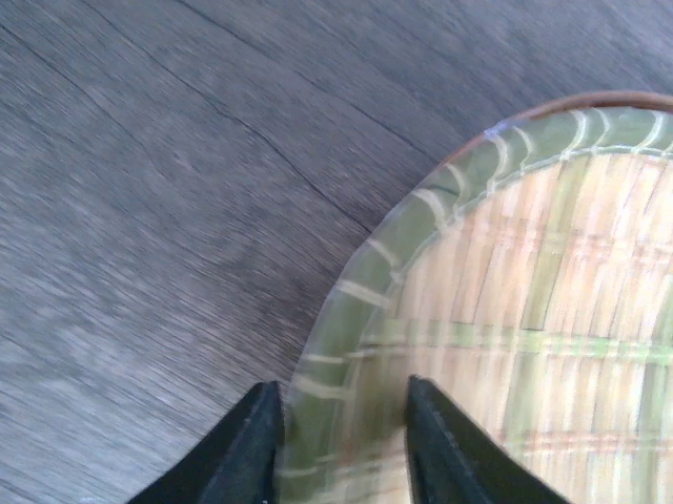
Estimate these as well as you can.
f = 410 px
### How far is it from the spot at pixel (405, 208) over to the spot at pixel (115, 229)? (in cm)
8.4 cm.

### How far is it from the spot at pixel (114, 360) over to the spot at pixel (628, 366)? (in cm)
17.0 cm.

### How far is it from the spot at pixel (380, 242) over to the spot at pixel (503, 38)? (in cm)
10.8 cm.

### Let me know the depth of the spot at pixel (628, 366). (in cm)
14.5 cm.

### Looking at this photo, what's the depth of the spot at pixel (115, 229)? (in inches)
4.7 in.

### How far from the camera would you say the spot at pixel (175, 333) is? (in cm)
12.3 cm.

